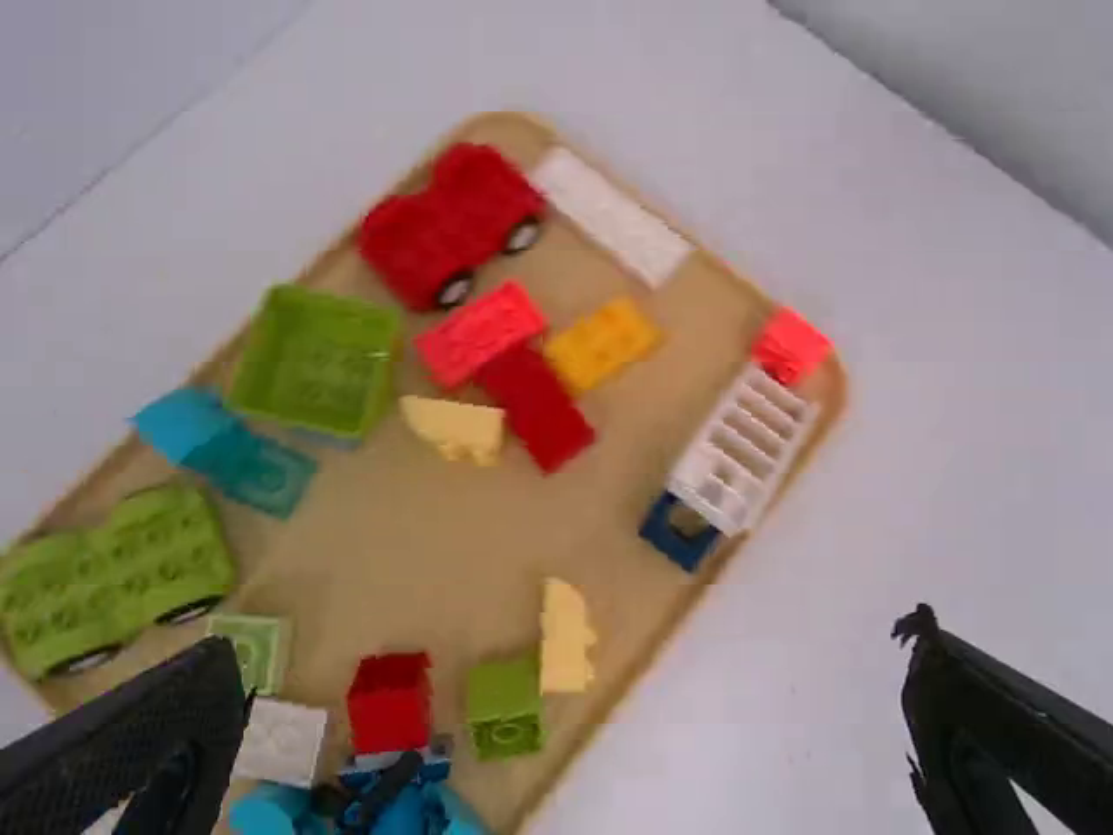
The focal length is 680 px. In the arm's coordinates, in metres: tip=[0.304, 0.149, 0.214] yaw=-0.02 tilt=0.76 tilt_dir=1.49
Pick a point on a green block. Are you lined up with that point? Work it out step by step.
Green block: at (505, 688)
Going straight down, the gripper lands at: (549, 648)
Error right in the image ≈ -0.020 m
Error up in the image ≈ -0.017 m
Image right, in the arm's axes = (cos(yaw), sin(yaw)) = (cos(-0.02), sin(-0.02)) = (1.000, -0.020)
Image up, in the arm's axes = (-sin(yaw), cos(yaw)) = (0.020, 1.000)
Move = error right * image right + error up * image up = -0.020 * (1.000, -0.020) + (-0.017) * (0.020, 1.000) = (-0.020, -0.017) m
New position = tip + move = (0.304, 0.149) + (-0.020, -0.017) = (0.284, 0.132) m
Distance to move = sqrt((-0.020)^2 + (-0.017)^2) = 0.026 m
Lined up (within 0.02 m)? 0.026 >= 0.02, so no
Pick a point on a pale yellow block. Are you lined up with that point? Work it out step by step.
Pale yellow block: at (465, 430)
Going straight down, the gripper lands at: (549, 648)
Error right in the image ≈ -0.040 m
Error up in the image ≈ 0.098 m
Image right, in the arm's axes = (cos(yaw), sin(yaw)) = (cos(-0.02), sin(-0.02)) = (1.000, -0.020)
Image up, in the arm's axes = (-sin(yaw), cos(yaw)) = (0.020, 1.000)
Move = error right * image right + error up * image up = -0.040 * (1.000, -0.020) + 0.098 * (0.020, 1.000) = (-0.038, 0.099) m
New position = tip + move = (0.304, 0.149) + (-0.038, 0.099) = (0.266, 0.248) m
Distance to move = sqrt((-0.038)^2 + 0.099^2) = 0.106 m
Lined up (within 0.02 m)? 0.106 >= 0.02, so no
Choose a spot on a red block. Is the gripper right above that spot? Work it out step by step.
Red block: at (519, 381)
Going straight down, the gripper lands at: (549, 648)
Error right in the image ≈ -0.015 m
Error up in the image ≈ 0.127 m
Image right, in the arm's axes = (cos(yaw), sin(yaw)) = (cos(-0.02), sin(-0.02)) = (1.000, -0.020)
Image up, in the arm's axes = (-sin(yaw), cos(yaw)) = (0.020, 1.000)
Move = error right * image right + error up * image up = -0.015 * (1.000, -0.020) + 0.127 * (0.020, 1.000) = (-0.012, 0.127) m
New position = tip + move = (0.304, 0.149) + (-0.012, 0.127) = (0.292, 0.276) m
Distance to move = sqrt((-0.012)^2 + 0.127^2) = 0.128 m
Lined up (within 0.02 m)? 0.128 >= 0.02, so no
